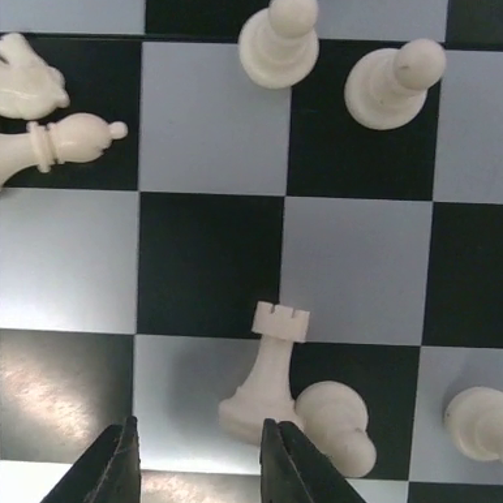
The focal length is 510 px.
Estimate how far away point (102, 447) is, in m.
0.078
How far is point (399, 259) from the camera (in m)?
0.110
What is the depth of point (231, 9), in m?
0.106
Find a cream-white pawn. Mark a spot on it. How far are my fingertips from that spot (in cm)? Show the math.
Where the fingertips would meet: at (199, 448), depth ≈ 9.6 cm
Cream-white pawn: at (391, 80), depth ≈ 9.1 cm
Forward = object depth - fingertip depth = 9.1 - 9.6 = -0.5 cm
Right of the fingertips ≈ 3.4 cm
Down from the fingertips ≈ -6.8 cm
Distance = √(forward² + right² + down²) = √((-0.5)² + 3.4² + (-6.8)²) = 7.6 cm
